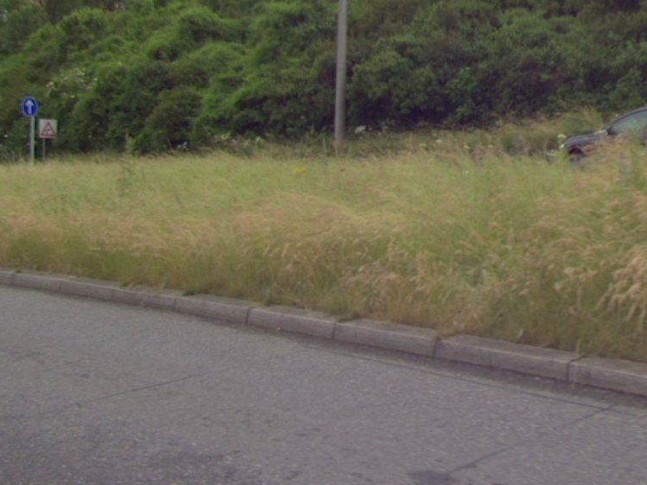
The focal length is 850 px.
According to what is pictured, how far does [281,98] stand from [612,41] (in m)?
14.5

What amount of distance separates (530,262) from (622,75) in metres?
19.3

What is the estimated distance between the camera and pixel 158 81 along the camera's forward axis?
138 ft

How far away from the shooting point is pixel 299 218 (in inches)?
371

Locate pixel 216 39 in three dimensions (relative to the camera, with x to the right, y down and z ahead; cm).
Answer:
(-550, -1028, 4490)

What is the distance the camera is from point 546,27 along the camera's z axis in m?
27.3

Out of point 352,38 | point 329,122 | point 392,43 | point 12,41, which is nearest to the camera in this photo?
point 392,43

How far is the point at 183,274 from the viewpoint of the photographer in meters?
9.49

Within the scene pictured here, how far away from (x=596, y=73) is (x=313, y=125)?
12.9 m

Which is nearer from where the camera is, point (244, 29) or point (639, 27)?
point (639, 27)

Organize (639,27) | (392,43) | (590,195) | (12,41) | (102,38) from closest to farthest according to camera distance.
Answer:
1. (590,195)
2. (639,27)
3. (392,43)
4. (102,38)
5. (12,41)

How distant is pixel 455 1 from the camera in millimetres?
31517

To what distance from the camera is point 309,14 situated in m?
37.9

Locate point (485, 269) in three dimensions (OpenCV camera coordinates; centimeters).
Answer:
(143, 24, 747)

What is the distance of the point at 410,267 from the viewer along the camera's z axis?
7520 mm

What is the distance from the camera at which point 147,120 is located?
1685 inches

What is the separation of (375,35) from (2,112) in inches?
1087

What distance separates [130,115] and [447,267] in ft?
124

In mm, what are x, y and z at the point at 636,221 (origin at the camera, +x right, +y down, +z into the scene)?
(2733, -151, 7203)

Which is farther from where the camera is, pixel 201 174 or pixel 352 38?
pixel 352 38

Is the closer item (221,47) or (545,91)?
(545,91)

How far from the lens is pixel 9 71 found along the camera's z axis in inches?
2364

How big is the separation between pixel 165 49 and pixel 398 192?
36.5 meters
